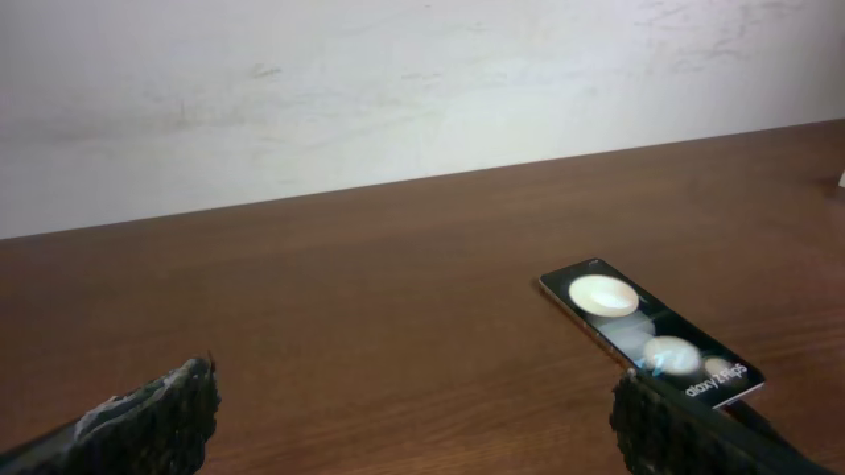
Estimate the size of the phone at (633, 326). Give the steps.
Actual span ≈ 16.7 cm
Endpoints: (554, 271), (736, 398)
Apparent span = √((736 − 554)² + (398 − 271)²) = 222 px
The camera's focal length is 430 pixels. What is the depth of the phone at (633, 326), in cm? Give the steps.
Distance = focal length × actual span ÷ apparent span = 430 × 16.7 ÷ 222 = 32.3 cm
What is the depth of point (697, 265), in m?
0.406
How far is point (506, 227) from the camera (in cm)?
49.7
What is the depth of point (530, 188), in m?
0.579
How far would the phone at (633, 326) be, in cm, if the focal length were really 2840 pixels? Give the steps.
Distance = focal length × actual span ÷ apparent span = 2840 × 16.7 ÷ 222 = 213.6 cm
